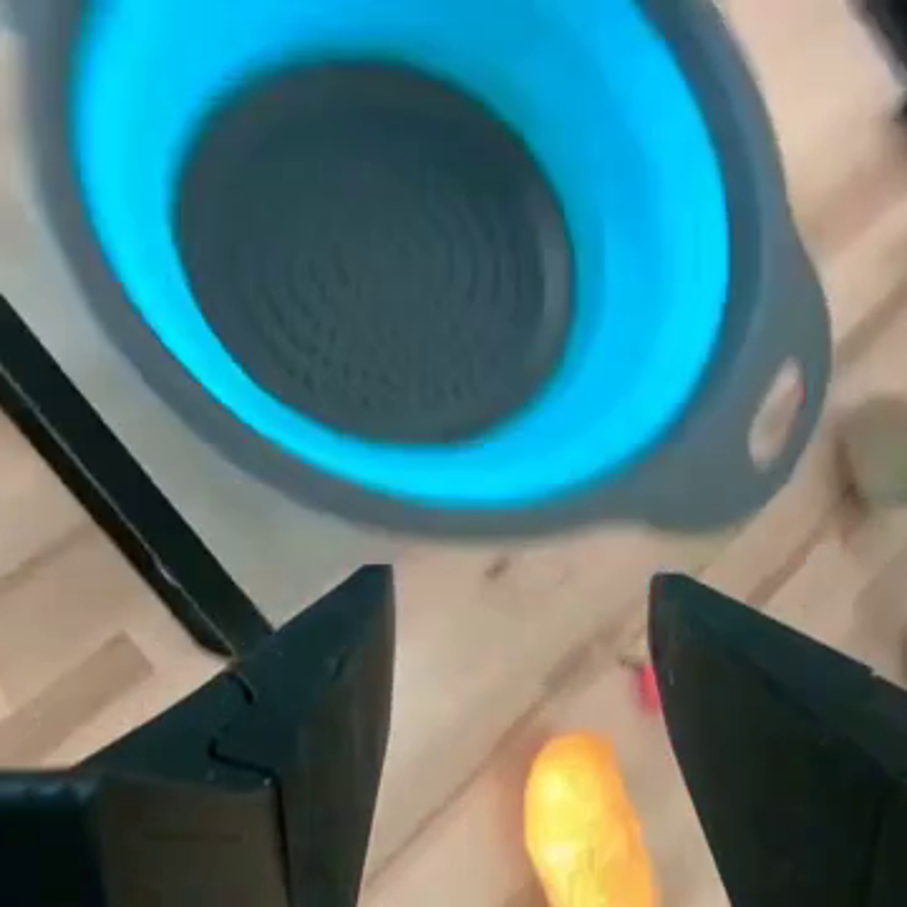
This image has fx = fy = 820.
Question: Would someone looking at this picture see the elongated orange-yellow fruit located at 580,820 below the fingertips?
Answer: yes

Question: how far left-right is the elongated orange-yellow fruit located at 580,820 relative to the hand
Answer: 4.9 cm right

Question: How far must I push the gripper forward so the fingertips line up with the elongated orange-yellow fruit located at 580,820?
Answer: approximately 20.1 cm

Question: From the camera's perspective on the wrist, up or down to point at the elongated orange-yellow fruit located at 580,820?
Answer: down

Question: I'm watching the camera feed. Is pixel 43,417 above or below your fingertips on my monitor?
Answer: above

